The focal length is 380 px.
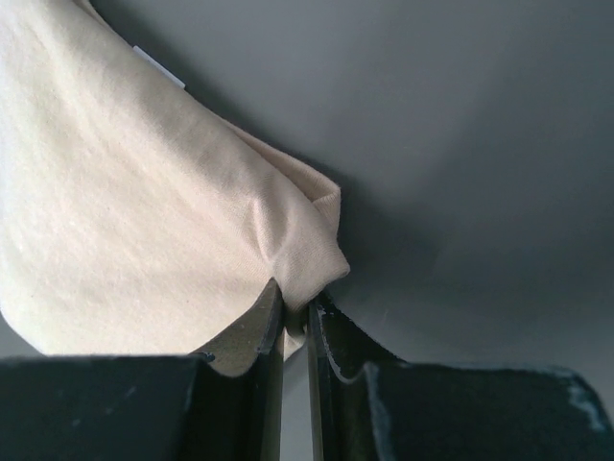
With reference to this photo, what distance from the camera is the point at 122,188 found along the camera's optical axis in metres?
0.155

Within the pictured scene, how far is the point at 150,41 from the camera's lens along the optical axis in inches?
6.01

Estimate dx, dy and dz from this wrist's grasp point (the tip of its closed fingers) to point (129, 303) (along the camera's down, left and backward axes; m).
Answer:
(0.013, 0.080, -0.028)

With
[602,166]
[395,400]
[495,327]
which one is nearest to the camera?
[395,400]

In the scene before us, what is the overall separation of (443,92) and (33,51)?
160mm

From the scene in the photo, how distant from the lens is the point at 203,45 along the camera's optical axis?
14.1 centimetres

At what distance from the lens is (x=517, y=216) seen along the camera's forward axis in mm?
109

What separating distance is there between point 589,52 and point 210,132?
0.111 meters

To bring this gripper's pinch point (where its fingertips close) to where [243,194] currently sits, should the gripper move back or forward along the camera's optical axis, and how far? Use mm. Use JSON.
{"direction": "back", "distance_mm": 22}

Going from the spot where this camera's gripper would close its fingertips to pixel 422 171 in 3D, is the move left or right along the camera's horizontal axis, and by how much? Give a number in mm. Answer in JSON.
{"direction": "right", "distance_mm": 40}

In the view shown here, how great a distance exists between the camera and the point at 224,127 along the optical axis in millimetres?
135

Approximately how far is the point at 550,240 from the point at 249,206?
0.092 m

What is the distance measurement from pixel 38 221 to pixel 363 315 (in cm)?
16.5

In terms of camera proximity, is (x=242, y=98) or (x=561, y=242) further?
(x=242, y=98)

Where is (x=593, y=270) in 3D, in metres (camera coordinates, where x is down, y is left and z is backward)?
(0.010, -0.080, -0.104)

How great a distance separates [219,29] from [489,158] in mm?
104

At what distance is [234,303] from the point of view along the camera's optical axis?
0.152 meters

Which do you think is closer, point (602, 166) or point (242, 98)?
point (602, 166)

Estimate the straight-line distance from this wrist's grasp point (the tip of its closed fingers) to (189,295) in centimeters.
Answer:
4.8

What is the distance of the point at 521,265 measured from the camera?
0.113m

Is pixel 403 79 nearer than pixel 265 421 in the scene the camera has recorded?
No

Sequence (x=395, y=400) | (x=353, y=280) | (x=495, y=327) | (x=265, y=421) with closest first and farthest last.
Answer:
(x=395, y=400), (x=265, y=421), (x=495, y=327), (x=353, y=280)

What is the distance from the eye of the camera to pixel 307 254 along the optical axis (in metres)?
0.120

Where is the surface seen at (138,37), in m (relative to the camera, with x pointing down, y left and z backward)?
(-0.082, 0.070, -0.155)

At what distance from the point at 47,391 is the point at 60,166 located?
0.165 meters

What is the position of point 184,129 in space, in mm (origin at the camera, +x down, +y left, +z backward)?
(-37, 44, -134)

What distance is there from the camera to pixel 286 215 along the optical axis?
0.123m
